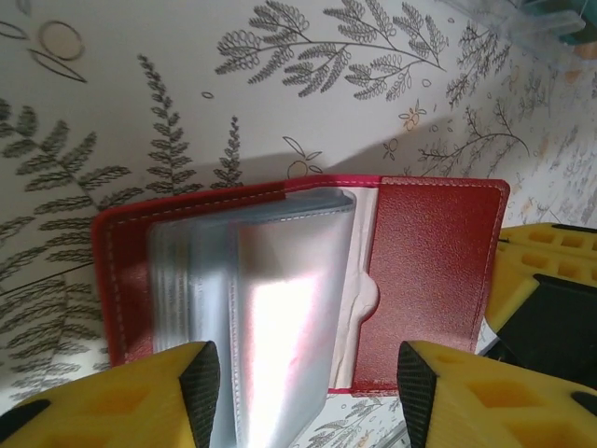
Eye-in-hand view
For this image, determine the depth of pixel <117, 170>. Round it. Approximately 9 cm.
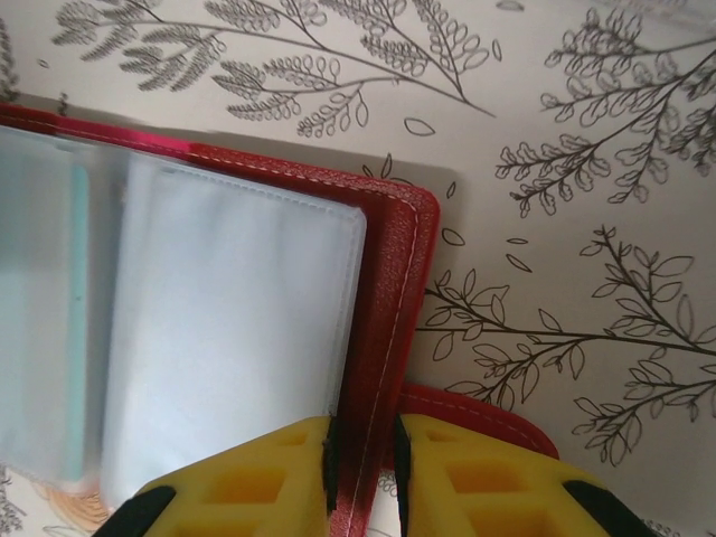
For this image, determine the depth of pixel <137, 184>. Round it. Approximately 10 cm.
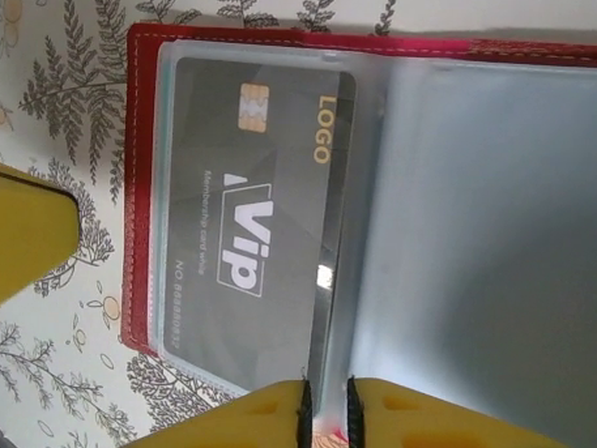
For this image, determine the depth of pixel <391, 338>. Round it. Approximately 12 cm.
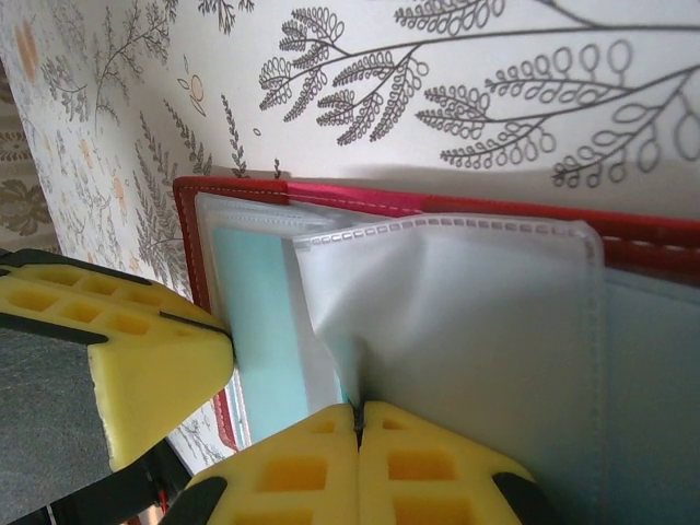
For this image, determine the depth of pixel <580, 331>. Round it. Approximately 6 cm.
